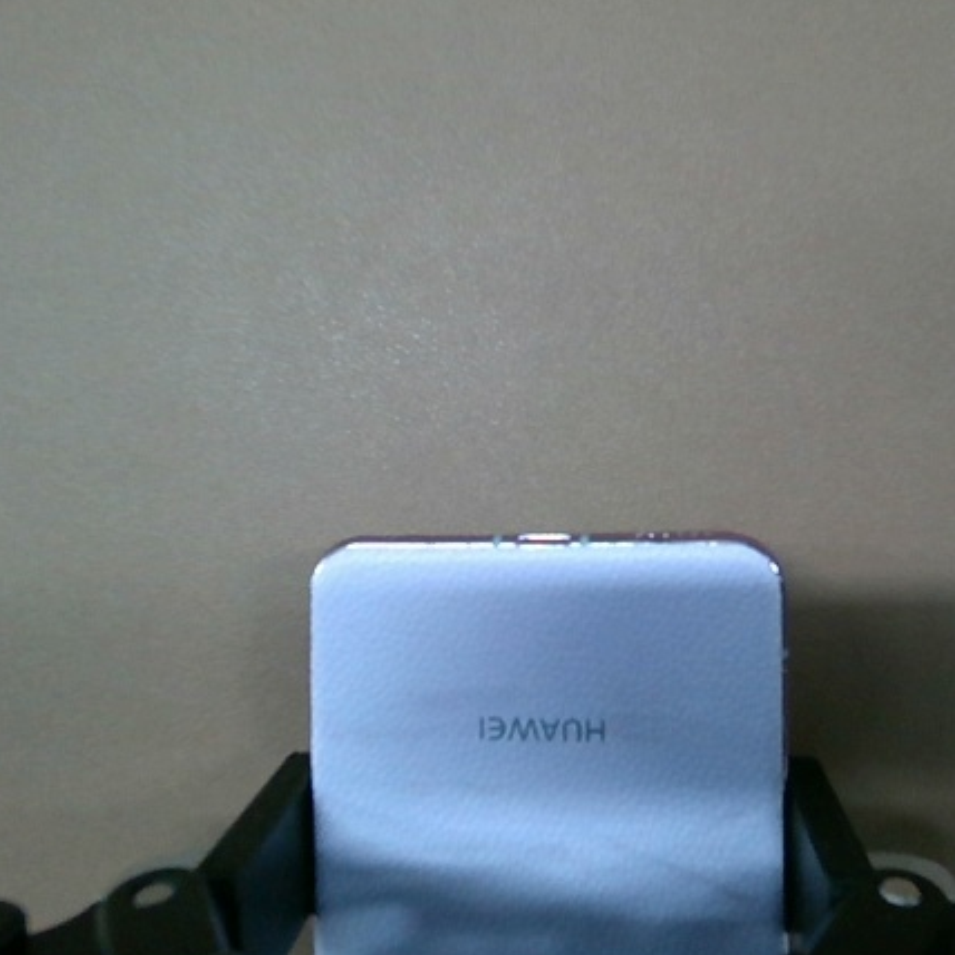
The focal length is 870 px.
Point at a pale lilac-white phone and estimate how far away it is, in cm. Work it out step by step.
Location: (547, 710)
Endpoints: (313, 759), (784, 759)
Apparent span = 784 - 313 = 471 px
True span ≈ 7.1 cm
Depth = focal length · true span / apparent span = 870 · 7.1 / 471 = 13.1 cm
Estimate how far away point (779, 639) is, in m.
0.13
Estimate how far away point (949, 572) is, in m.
0.16
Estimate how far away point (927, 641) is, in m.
0.16
